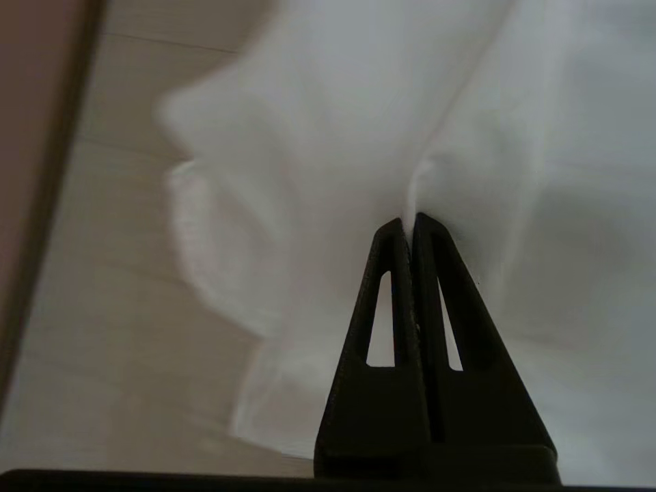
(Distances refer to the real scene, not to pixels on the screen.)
The segment joining the spot at pixel (179, 382) and the spot at pixel (37, 391) has a length of 28.8cm.
The photo places the spot at pixel (179, 382) at a depth of 77.8cm.
The photo places the spot at pixel (37, 391) at a depth of 85.5cm.
The depth of the spot at pixel (119, 269) is 79.5cm.
